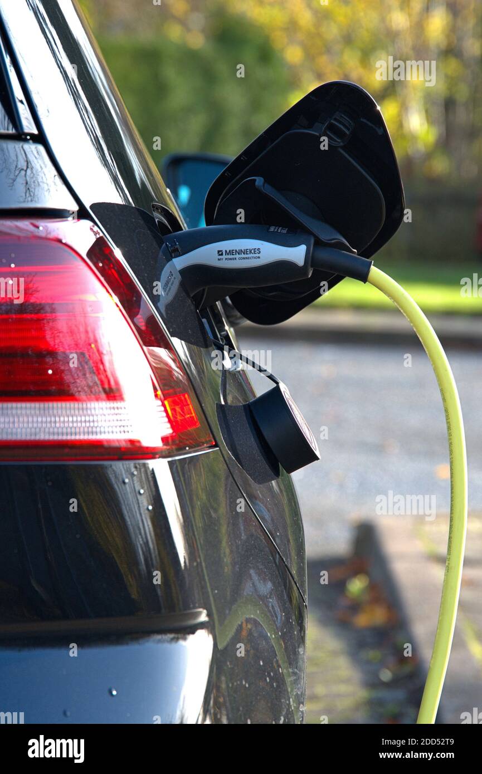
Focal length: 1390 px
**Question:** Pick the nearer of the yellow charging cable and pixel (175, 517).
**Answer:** pixel (175, 517)

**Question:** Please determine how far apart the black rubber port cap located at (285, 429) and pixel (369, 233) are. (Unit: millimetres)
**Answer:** 200

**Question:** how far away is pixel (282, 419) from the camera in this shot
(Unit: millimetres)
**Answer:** 1123

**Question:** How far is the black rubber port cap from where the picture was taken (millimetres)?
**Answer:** 1121

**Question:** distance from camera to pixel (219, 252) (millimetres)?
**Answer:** 1112

